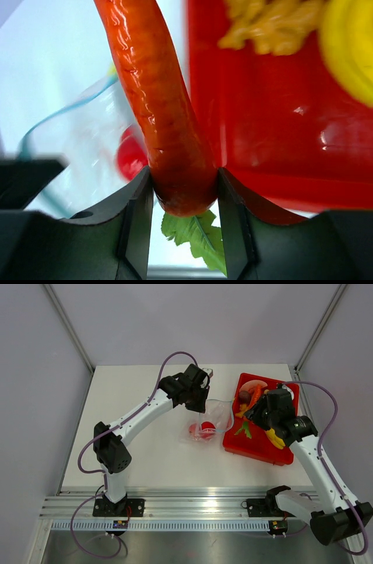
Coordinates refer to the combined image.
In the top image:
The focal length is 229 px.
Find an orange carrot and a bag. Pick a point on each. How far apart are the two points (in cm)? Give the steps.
Orange carrot: at (157, 105), depth ≈ 11.0 cm
Bag: at (81, 140), depth ≈ 53.3 cm
Difference across the image ≈ 23.6 cm
Depth difference = 53.3 - 11.0 = 42.3 cm
Distance = √(difference across the image² + depth difference²) = √(23.6² + 42.3²) = 48.4 cm
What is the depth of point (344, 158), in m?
0.29
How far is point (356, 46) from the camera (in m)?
0.21
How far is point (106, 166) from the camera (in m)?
0.50
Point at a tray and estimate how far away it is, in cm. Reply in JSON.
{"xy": [280, 128], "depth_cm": 32.1}
